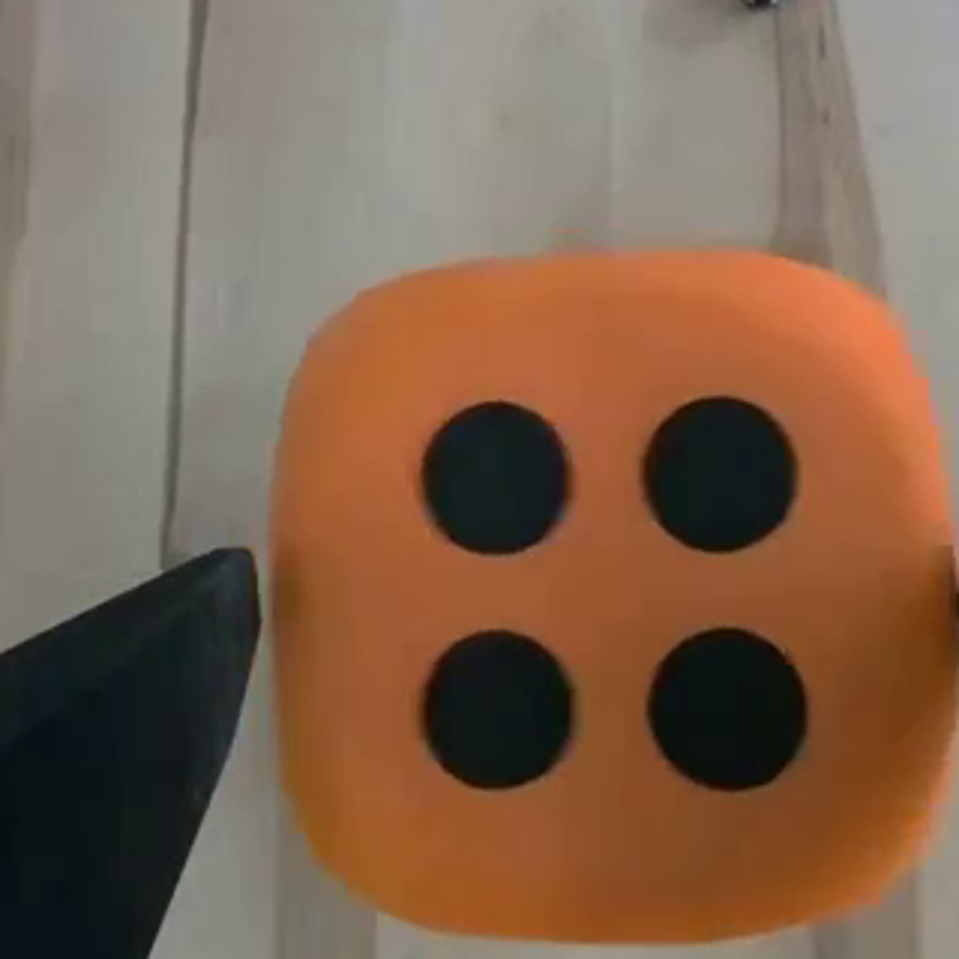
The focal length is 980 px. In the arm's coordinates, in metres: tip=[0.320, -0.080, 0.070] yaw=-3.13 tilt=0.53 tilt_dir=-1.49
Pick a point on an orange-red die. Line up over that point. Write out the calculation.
Orange-red die: pixel (615, 630)
Where the gripper would land: (633, 598)
Offset right in the image ≈ -0.002 m
Offset up in the image ≈ -0.004 m
Image right, in the arm's axes = (cos(yaw), sin(yaw)) = (cos(-3.13), sin(-3.13)) = (-1.000, -0.012)
Image up, in the arm's axes = (-sin(yaw), cos(yaw)) = (0.012, -1.000)
Move = offset right × image right + offset up × image up = -0.002 × (-1.000, -0.012) + (-0.004) × (0.012, -1.000) = (0.002, 0.004) m
Target = tip + move = (0.320, -0.080) + (0.002, 0.004) = (0.322, -0.076) m
Distance to move = √(0.002² + 0.004²) = 0.004 m
Lined up already (within 0.02 m)? 0.004 < 0.02, so yes
